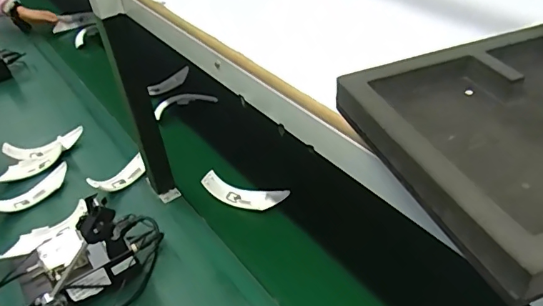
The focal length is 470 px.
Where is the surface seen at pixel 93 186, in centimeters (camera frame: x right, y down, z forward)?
(-37.6, 7.2, 98.4)

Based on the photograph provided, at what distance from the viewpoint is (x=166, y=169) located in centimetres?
98.2

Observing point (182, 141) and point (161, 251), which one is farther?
point (182, 141)

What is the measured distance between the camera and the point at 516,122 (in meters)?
0.361

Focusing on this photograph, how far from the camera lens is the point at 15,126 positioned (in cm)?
137.6

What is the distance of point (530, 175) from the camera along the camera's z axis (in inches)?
12.39

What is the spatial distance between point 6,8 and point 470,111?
186.5 centimetres

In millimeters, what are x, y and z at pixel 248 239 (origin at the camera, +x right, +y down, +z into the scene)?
(-46, 177, 956)

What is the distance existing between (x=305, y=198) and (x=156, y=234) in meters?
0.295

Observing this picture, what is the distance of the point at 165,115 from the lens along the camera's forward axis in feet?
4.080

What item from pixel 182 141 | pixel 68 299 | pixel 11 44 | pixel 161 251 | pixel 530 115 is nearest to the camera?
pixel 530 115

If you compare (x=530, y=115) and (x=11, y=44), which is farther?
(x=11, y=44)

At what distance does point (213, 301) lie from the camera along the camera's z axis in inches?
31.42

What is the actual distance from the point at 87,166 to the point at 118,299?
0.485 m

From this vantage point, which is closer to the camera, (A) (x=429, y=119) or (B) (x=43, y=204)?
(A) (x=429, y=119)

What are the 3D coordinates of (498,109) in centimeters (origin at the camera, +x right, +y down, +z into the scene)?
(18.3, -3.5, 37.7)

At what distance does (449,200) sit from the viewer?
0.923 feet

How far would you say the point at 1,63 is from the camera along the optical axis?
145.6 cm

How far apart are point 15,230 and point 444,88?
883mm

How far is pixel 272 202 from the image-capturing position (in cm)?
96.1

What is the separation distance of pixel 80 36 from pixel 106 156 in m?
0.696

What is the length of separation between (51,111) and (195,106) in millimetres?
477

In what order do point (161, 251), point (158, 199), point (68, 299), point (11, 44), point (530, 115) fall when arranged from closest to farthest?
point (530, 115), point (68, 299), point (161, 251), point (158, 199), point (11, 44)
